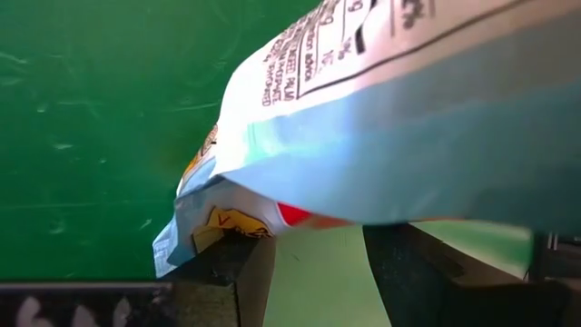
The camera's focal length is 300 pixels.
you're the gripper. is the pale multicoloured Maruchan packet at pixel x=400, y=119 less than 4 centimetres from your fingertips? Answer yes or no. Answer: no
